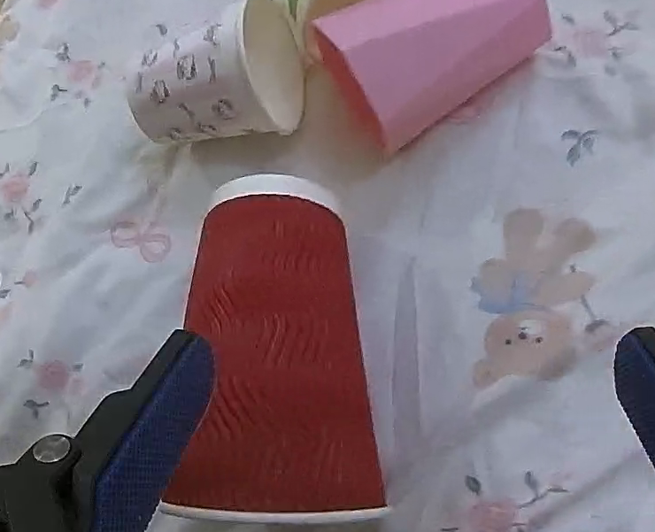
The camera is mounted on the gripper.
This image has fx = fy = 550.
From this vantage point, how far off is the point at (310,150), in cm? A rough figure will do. 27
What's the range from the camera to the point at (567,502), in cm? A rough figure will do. 19
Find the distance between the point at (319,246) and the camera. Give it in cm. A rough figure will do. 21
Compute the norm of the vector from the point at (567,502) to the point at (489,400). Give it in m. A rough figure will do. 0.05
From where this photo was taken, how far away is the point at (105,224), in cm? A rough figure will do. 29
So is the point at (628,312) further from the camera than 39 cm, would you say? No
